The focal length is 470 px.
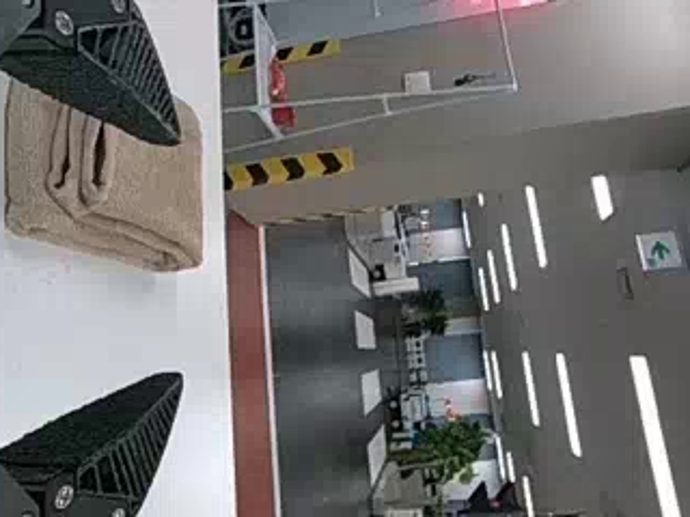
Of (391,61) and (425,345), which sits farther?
(425,345)

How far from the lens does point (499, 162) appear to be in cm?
246.0

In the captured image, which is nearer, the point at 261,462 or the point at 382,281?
the point at 261,462

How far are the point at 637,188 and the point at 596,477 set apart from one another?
11.873 ft

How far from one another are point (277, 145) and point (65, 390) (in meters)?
2.107

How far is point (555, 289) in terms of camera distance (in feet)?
19.828

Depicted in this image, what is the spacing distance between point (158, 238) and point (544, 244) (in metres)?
6.479

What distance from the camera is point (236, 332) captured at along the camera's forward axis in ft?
9.017

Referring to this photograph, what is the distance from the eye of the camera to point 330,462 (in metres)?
4.510

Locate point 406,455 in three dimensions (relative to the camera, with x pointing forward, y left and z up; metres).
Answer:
(8.391, -1.111, -3.559)

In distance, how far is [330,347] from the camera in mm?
5142

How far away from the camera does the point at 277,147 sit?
236.1 centimetres

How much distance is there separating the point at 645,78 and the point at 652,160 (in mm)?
674

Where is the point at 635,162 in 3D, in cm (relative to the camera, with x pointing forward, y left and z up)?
(260.4, -166.8, 55.2)

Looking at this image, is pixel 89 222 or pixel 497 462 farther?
pixel 497 462

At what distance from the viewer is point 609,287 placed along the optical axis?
4.162 metres

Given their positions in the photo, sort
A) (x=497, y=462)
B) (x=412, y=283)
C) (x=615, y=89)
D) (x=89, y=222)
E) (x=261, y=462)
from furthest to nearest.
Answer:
(x=497, y=462) > (x=412, y=283) > (x=261, y=462) > (x=615, y=89) > (x=89, y=222)

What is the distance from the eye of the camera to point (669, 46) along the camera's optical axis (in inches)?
81.86

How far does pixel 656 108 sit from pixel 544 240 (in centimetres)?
440.0

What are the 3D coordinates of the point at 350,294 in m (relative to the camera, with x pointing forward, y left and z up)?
(6.836, -0.083, -0.518)

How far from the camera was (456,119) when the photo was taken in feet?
7.292

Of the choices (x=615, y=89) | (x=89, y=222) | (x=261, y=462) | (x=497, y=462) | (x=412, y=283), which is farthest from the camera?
(x=497, y=462)

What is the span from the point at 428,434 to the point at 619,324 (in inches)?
234.93
